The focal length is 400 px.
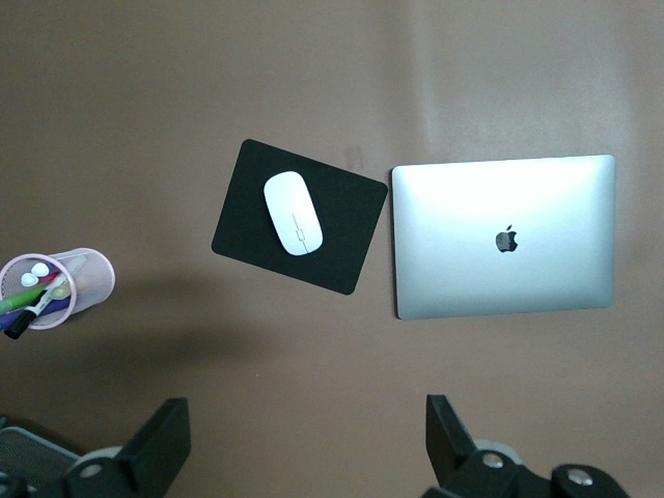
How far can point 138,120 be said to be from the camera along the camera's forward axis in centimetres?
53.2

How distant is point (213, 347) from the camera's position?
1.866 feet

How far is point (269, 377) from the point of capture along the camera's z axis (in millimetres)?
574

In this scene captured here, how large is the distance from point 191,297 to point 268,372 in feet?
0.500

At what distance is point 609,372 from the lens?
1.895ft

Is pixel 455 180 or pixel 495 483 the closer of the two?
pixel 495 483

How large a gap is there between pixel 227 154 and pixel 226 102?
6.8 cm

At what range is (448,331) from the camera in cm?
56.8

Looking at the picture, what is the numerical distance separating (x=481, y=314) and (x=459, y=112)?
279mm

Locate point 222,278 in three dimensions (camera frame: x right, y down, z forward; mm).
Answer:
(-156, 35, 558)

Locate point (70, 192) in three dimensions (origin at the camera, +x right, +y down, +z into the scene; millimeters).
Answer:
(-361, -83, 542)

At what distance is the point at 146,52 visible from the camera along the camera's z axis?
20.56 inches

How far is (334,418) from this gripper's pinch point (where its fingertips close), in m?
0.454

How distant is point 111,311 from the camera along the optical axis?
562mm

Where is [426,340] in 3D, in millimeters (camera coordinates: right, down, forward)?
(130, 124, 570)

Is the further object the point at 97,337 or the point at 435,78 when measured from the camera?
the point at 97,337

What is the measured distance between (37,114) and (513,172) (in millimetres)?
639

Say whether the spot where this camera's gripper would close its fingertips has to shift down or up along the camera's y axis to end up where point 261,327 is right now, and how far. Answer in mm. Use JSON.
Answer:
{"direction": "down", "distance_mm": 42}

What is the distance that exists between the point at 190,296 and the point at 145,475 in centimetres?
46.8

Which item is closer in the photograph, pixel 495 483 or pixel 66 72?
pixel 495 483

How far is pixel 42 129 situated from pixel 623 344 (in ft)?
2.822

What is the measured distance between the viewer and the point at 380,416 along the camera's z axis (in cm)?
58.2

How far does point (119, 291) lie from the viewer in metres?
0.559

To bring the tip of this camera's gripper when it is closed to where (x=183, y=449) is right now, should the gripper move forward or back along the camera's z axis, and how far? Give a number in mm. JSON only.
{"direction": "back", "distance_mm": 21}

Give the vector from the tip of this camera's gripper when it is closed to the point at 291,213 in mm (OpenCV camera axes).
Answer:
(-47, -115, 361)
